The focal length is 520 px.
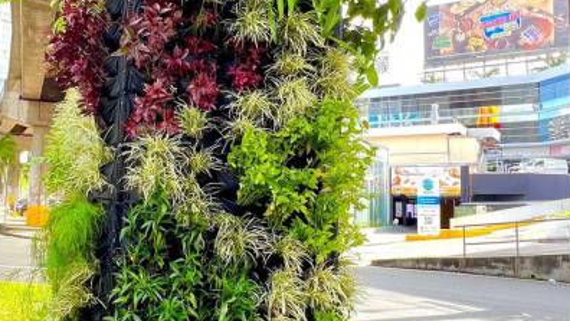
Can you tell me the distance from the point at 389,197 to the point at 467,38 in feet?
140

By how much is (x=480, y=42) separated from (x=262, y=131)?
6759cm

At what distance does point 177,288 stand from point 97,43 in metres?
1.22

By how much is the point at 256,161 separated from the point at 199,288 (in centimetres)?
63

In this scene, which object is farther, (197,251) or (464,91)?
(464,91)

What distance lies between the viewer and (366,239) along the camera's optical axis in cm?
255

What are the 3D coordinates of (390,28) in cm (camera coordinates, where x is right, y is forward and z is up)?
(54, 281, 69)

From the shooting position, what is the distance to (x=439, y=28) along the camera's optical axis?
67.0 meters

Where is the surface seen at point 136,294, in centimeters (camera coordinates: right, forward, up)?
(-64, 217, -58)

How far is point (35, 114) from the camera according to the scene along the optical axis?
79.4 feet

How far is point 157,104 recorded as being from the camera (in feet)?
7.38

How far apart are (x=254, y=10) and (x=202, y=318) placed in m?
1.43

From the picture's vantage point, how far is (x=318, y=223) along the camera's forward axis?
2468 mm

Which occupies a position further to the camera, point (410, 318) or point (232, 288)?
point (410, 318)

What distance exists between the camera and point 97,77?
2.41m

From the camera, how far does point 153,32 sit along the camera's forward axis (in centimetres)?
223

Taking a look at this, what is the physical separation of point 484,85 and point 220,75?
61037mm

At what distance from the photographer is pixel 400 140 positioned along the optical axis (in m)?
37.9

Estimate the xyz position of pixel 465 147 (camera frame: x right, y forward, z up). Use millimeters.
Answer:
(12297, 38020, 913)

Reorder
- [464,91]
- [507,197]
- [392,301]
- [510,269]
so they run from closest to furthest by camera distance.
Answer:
[392,301]
[510,269]
[507,197]
[464,91]

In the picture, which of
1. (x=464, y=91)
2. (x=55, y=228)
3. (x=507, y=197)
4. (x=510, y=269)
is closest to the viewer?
(x=55, y=228)

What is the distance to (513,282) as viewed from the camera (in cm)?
1349
